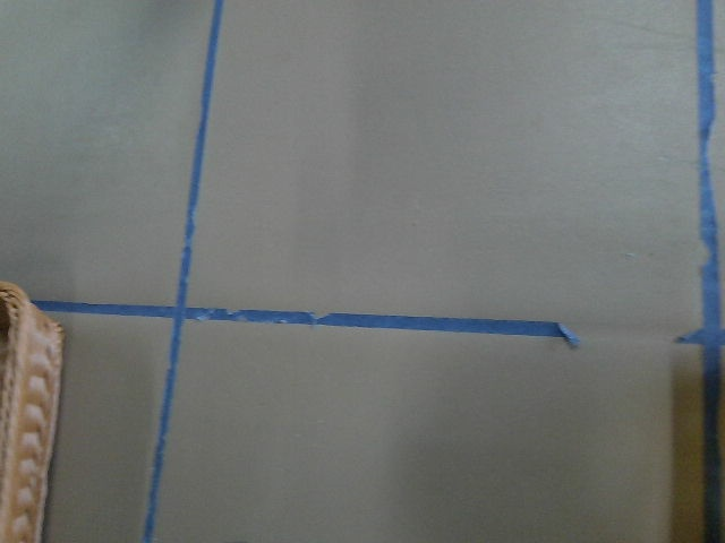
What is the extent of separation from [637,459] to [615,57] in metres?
0.278

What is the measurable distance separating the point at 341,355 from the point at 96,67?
40.2 centimetres

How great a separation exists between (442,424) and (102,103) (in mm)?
451

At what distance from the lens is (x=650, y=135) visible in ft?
1.184

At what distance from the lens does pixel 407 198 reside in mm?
408

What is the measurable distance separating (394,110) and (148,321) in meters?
0.280

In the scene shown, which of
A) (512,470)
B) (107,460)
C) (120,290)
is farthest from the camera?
(120,290)

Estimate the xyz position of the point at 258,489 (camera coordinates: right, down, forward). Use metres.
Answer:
(-0.081, 0.169, 0.402)

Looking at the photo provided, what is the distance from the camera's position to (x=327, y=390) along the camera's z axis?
39.9 centimetres

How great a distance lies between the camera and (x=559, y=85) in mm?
387

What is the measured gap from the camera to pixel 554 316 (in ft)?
1.179

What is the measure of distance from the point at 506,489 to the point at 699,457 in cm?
11.8

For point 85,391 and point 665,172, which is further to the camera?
point 85,391

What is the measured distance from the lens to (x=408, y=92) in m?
0.424

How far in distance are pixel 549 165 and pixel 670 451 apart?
204 mm

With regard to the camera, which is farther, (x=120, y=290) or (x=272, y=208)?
(x=120, y=290)

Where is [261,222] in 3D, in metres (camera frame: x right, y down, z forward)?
(-0.087, -0.040, 0.445)

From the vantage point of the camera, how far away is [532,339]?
361 mm

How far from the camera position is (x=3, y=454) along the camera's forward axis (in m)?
0.397

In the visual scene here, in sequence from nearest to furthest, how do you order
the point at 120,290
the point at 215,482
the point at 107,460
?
the point at 215,482 < the point at 107,460 < the point at 120,290

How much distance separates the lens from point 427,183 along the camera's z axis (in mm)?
405

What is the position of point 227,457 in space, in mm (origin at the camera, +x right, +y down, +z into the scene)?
(-108, 149, 415)

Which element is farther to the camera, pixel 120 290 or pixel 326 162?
pixel 120 290
